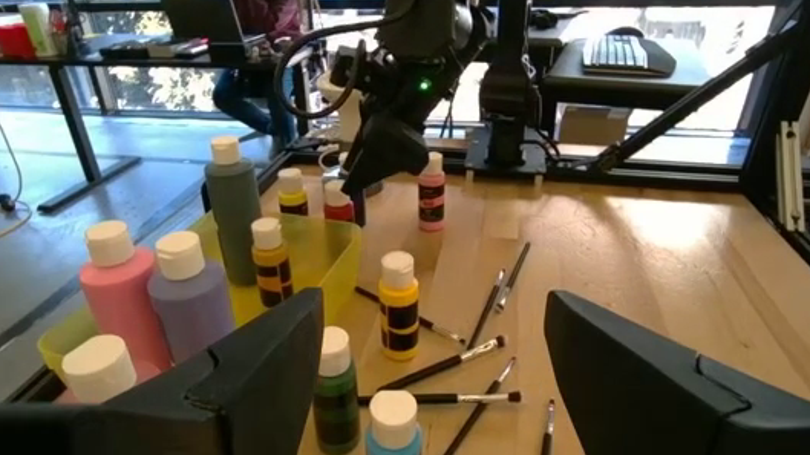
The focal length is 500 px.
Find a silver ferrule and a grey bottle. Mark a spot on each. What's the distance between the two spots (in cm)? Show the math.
Silver ferrule: pixel (490, 346), depth ~ 45.8 cm
Grey bottle: pixel (231, 178), depth ~ 49.3 cm
Offset across the image ~ 29.6 cm
Depth offset = 49.3 - 45.8 = 3.5 cm
Straight-line distance = sqrt(offset across the image**2 + depth offset**2) = sqrt(29.6**2 + 3.5**2) = 29.8 cm
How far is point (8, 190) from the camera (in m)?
2.786
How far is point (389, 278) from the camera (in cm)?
41.3
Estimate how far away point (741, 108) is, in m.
3.013
